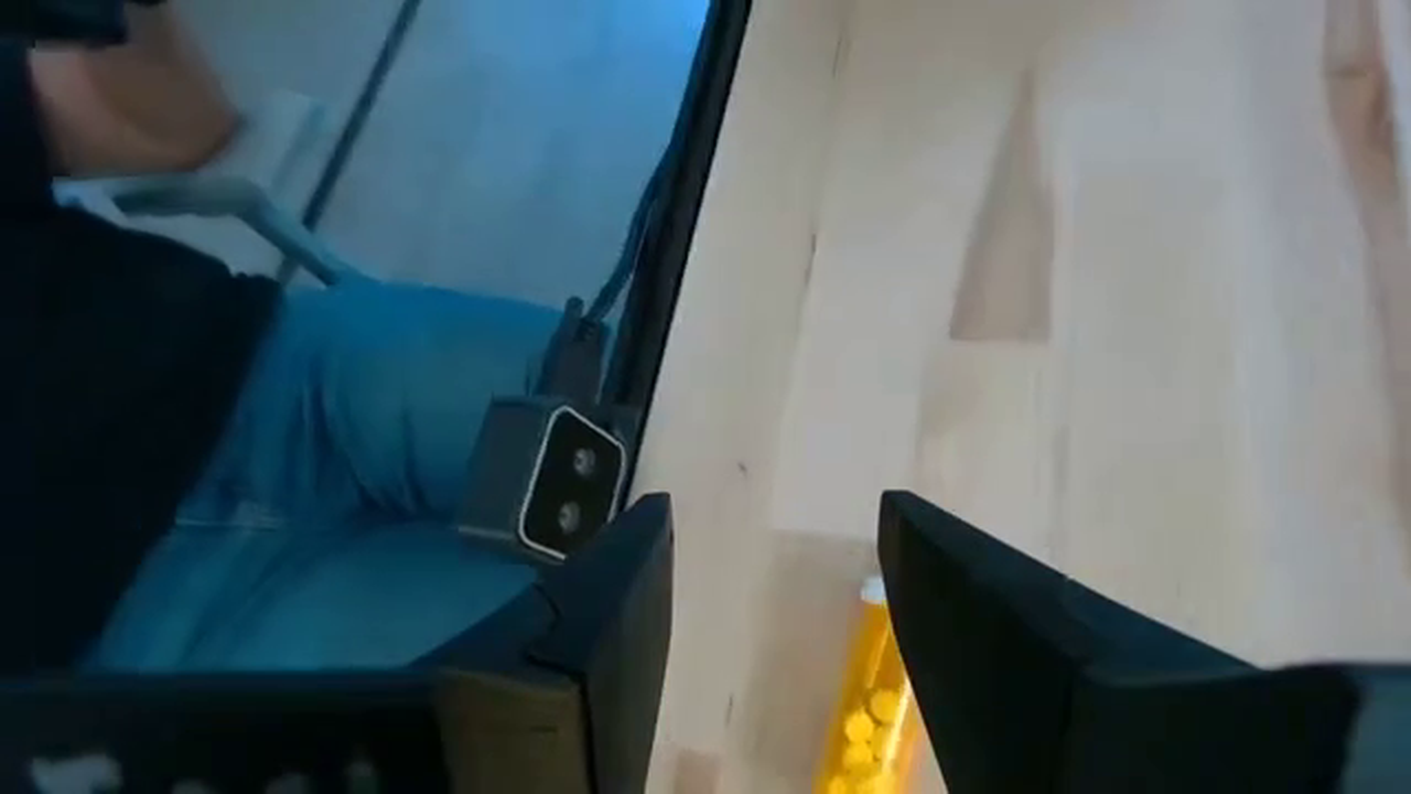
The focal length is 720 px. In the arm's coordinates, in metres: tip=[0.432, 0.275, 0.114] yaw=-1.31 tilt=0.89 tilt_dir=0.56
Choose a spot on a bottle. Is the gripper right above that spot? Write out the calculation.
Bottle: at (865, 684)
Going straight down, the gripper lands at: (897, 637)
Gap right in the image ≈ -0.010 m
Gap up in the image ≈ -0.013 m
Image right, in the arm's axes = (cos(yaw), sin(yaw)) = (cos(-1.31), sin(-1.31)) = (0.258, -0.966)
Image up, in the arm's axes = (-sin(yaw), cos(yaw)) = (0.966, 0.258)
Move = gap right × image right + gap up × image up = -0.010 × (0.258, -0.966) + (-0.013) × (0.966, 0.258) = (-0.015, 0.006) m
Goal = tip + move = (0.432, 0.275) + (-0.015, 0.006) = (0.417, 0.281) m
Length of the move = √((-0.015)² + 0.006²) = 0.016 m
Lined up (within 0.02 m)? 0.016 < 0.02, so yes
